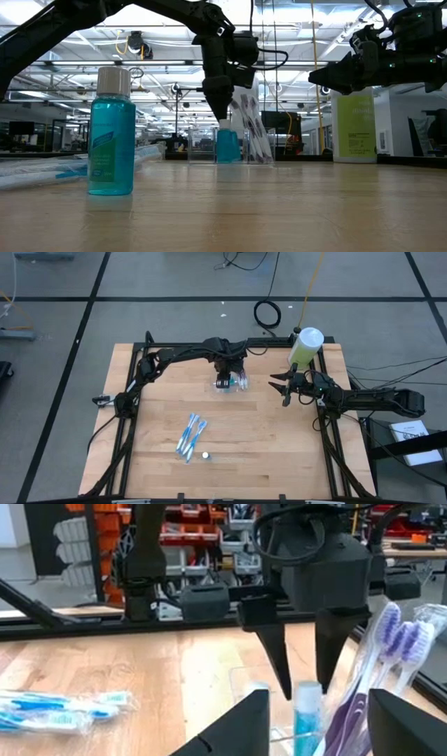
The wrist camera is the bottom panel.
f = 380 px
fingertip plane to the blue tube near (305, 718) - 15.1 cm
